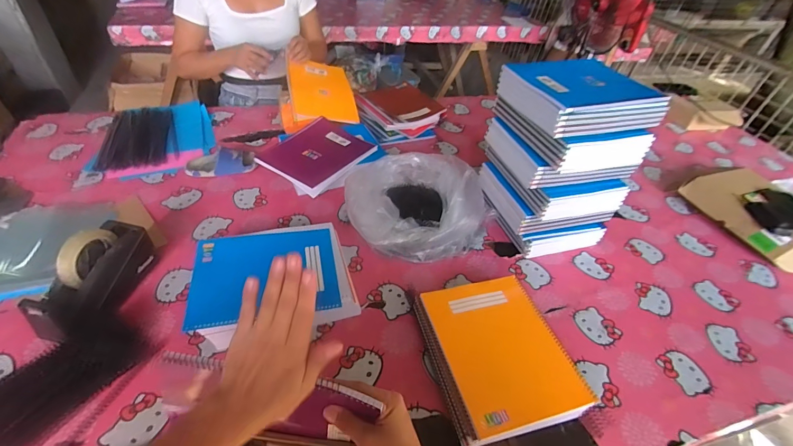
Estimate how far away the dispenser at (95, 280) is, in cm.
63.4
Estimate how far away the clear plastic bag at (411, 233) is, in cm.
82.8
